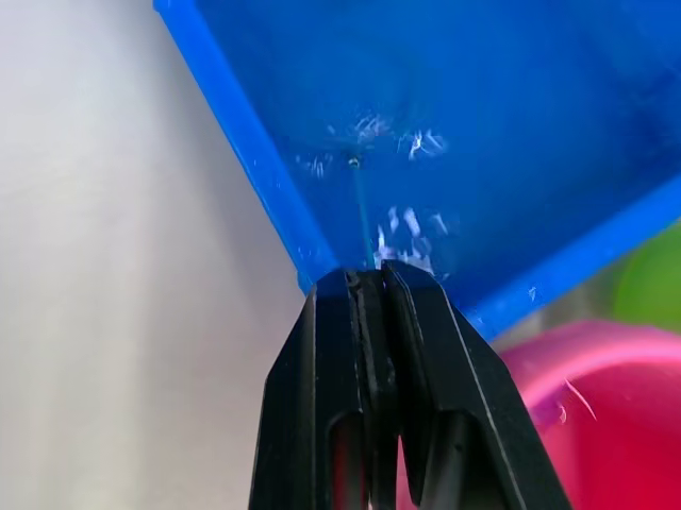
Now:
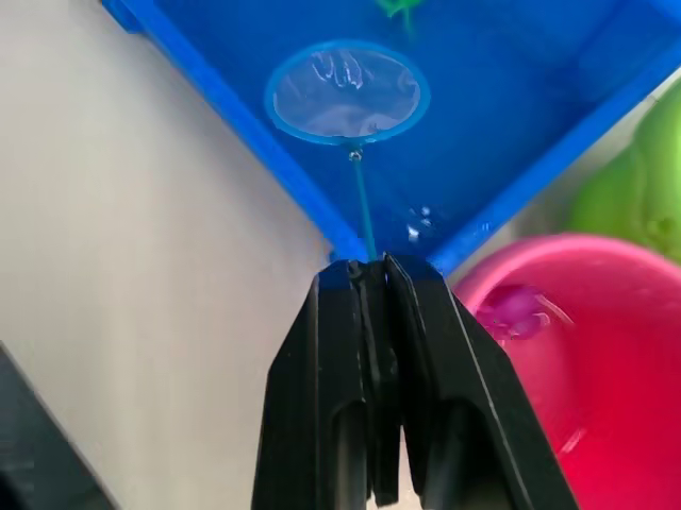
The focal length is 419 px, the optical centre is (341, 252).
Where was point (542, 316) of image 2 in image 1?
moved
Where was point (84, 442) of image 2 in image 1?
out of view
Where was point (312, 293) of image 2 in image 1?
on the gripper
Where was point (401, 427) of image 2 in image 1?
on the gripper
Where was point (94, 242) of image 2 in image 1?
out of view
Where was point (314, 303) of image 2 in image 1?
on the gripper
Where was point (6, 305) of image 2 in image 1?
out of view
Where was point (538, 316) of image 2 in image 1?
moved
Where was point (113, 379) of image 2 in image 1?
out of view
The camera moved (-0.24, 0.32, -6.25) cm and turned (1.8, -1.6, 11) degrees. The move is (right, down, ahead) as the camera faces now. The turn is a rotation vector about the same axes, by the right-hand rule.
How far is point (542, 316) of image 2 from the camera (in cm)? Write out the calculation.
Same point in image 1: it moved, so can't triangulate
Depth ≈ 20.4 cm
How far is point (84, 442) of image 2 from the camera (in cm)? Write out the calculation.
Same point in image 1: out of view, so can't triangulate
Depth ≈ 19.6 cm
